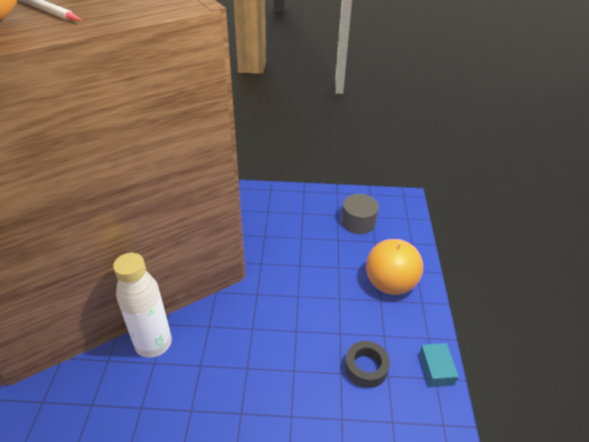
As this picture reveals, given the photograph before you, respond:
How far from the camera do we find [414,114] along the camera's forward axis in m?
2.425

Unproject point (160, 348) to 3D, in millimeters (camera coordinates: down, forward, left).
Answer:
(151, 584, 159)

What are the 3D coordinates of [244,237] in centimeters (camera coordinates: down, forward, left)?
(2.4, 73.9, 7.5)

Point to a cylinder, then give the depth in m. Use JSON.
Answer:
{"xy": [359, 214], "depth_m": 0.726}

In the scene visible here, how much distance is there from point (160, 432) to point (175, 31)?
40.1 cm

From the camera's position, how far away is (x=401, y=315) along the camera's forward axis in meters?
0.640

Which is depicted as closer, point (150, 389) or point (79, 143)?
point (79, 143)

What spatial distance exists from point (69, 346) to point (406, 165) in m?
1.757

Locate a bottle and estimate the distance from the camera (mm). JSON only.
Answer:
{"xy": [142, 306], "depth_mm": 523}

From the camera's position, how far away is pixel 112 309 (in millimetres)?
575

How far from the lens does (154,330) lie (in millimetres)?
557

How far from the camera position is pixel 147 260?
558 mm

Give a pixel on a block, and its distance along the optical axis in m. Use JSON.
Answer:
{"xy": [438, 365], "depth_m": 0.566}

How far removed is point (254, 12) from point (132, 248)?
2227 millimetres

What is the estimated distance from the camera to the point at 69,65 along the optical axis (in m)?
0.389

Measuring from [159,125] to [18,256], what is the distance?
0.596 feet

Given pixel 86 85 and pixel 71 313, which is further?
pixel 71 313

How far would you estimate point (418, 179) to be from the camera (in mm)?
2049

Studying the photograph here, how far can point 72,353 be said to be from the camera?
1.906ft

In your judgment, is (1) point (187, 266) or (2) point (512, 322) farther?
(2) point (512, 322)
